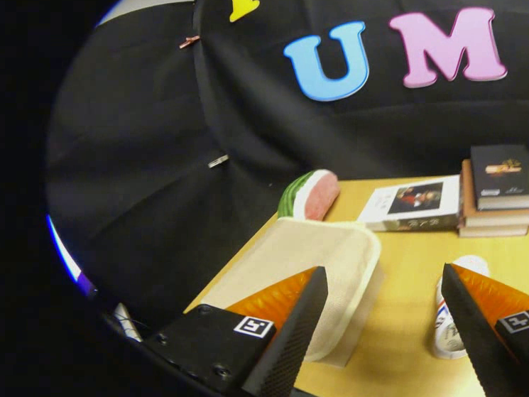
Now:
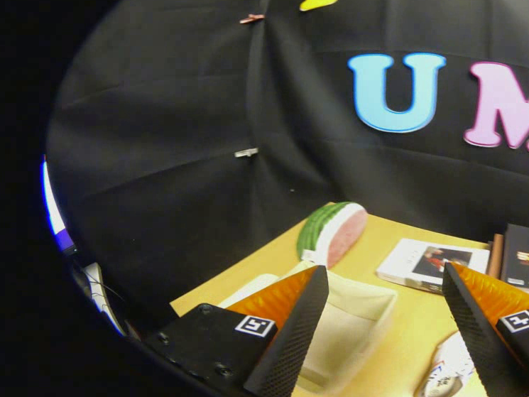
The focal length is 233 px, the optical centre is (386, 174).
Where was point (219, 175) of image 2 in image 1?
[198, 188]
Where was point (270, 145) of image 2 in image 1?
[237, 148]
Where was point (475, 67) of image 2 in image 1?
[392, 22]
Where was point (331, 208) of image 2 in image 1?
[300, 178]
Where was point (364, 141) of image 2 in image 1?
[318, 115]
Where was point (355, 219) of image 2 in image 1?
[325, 182]
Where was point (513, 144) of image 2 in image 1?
[450, 76]
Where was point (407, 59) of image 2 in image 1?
[332, 33]
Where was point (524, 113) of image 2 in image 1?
[450, 47]
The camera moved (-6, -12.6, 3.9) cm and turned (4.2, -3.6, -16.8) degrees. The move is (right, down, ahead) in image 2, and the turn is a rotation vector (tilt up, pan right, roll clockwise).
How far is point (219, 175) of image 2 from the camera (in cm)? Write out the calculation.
Same point in image 1: (198, 188)
Lens distortion: too large to triangulate
Depth by eye ≈ 84.9 cm
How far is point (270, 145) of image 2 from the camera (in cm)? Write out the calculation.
Same point in image 1: (237, 148)
Lens distortion: too large to triangulate
Depth by eye ≈ 100.8 cm
